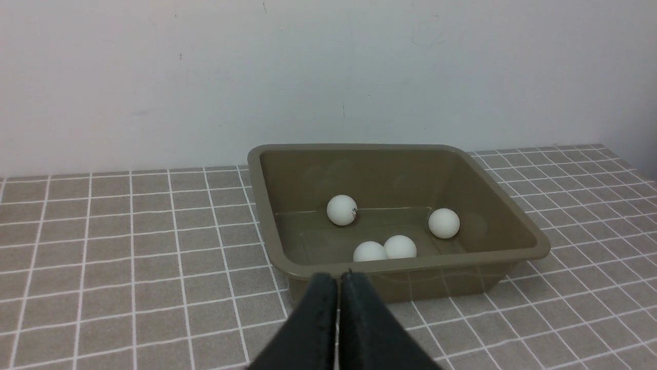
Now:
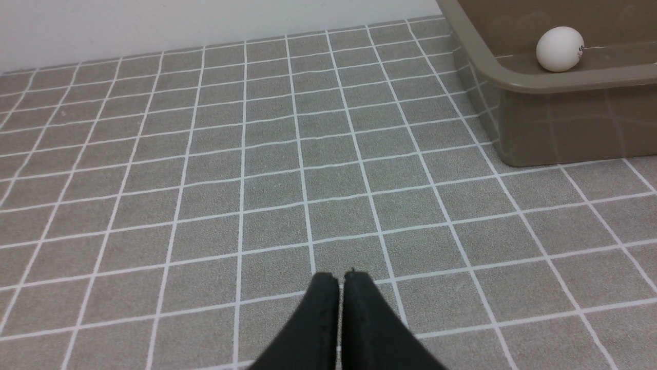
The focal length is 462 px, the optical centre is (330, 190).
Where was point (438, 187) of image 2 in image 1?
[244, 330]
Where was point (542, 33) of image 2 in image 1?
[333, 196]
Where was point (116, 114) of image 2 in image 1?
out of view
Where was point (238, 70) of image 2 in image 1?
[82, 205]
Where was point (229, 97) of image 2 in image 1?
[71, 236]
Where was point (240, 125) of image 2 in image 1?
[80, 267]
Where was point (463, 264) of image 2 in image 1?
out of view
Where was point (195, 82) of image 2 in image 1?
[38, 217]
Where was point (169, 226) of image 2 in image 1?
out of view
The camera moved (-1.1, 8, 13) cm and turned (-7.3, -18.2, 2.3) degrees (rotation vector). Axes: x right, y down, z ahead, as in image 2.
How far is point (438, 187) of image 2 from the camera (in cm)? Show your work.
Match in image 1: (244, 330)
Lens distortion: small
Without the rotation = (244, 330) rotated by (7.3, 18.2, -2.3) degrees = (397, 267)
Shift in y = 267 − 187 = 80 px
Pixels from centre = 267 − 190 = 77 px
Depth = (focal length × move down − pixels from centre × move ahead) / shift = (462 × 8 − 77 × 13) / 80 = (3696 − 1001) / 80 = 2695 / 80 = 33.7 cm
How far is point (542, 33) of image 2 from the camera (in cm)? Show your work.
Match in image 1: (333, 196)
Lens distortion: small
Without the rotation = (333, 196) rotated by (7.3, 18.2, -2.3) degrees = (485, 132)
Shift in y = 132 − 33 = 99 px
Pixels from centre = 132 − 190 = -58 px
Depth = (focal length × move down − pixels from centre × move ahead) / shift = (462 × 8 − (-58) × 13) / 99 = (3696 − (-754)) / 99 = 4450 / 99 = 44.9 cm
